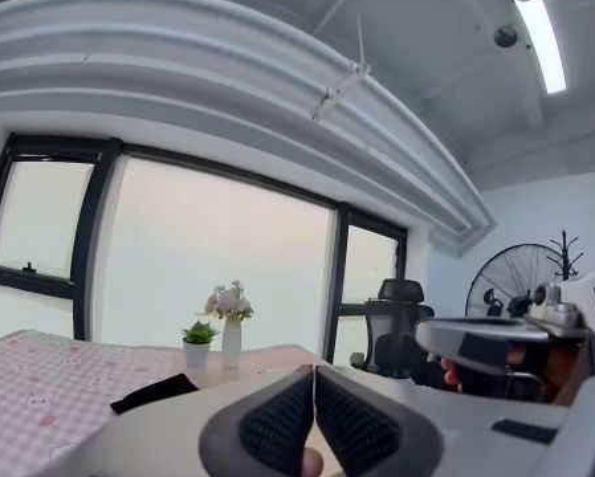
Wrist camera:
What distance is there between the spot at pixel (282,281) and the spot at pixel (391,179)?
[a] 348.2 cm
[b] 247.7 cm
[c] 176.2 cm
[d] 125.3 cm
d
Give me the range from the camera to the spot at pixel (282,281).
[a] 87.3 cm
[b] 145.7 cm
b
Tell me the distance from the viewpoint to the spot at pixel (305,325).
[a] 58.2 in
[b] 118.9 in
a
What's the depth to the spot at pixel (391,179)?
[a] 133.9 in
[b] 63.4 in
b
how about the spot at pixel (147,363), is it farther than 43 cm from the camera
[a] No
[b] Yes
b
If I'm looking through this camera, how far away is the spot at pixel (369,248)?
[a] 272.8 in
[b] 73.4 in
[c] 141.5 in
b
